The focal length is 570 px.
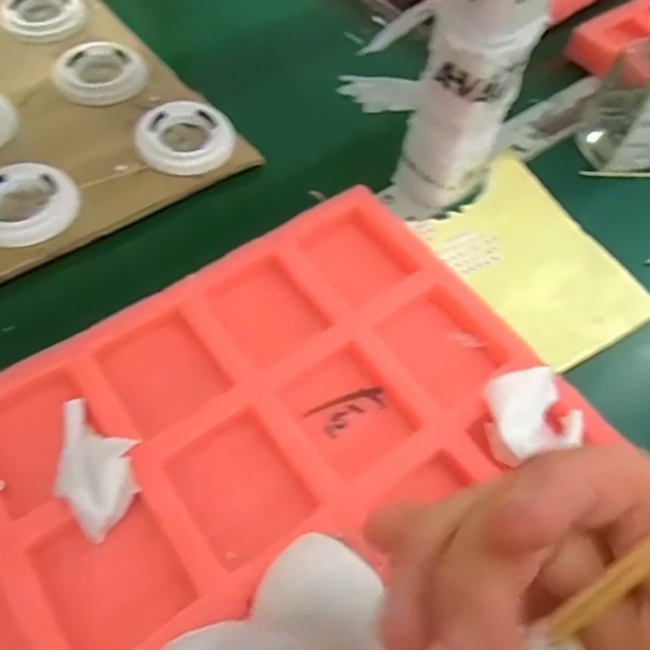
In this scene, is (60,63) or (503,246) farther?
(60,63)

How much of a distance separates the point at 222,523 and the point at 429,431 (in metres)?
0.116

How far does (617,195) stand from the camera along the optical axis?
494 millimetres

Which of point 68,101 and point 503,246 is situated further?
point 68,101

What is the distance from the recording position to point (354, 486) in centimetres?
29.0

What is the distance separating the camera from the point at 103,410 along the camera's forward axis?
12.05 inches

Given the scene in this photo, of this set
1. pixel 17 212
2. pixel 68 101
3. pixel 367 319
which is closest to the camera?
pixel 367 319

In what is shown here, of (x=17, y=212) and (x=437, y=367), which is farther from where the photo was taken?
(x=17, y=212)

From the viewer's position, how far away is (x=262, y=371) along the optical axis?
1.055 ft

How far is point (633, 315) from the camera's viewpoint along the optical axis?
0.391m

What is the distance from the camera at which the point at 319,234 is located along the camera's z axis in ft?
1.220

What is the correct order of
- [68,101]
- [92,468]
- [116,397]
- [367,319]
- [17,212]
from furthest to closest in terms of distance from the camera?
1. [68,101]
2. [17,212]
3. [367,319]
4. [116,397]
5. [92,468]

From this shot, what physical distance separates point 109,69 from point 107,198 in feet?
0.451

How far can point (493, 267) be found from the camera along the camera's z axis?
1.336 feet

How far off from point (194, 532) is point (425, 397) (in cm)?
13.9

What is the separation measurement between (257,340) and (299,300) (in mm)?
38

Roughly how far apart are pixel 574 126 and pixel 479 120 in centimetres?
16.0

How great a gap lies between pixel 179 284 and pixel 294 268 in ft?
0.231

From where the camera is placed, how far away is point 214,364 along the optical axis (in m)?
0.324

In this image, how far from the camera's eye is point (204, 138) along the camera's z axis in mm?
442

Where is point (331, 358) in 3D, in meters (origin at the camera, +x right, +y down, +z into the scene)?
(0.004, 0.020, 0.334)

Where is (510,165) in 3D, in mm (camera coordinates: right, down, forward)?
(143, -123, 445)

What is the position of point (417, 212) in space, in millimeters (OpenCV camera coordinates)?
(69, -84, 427)
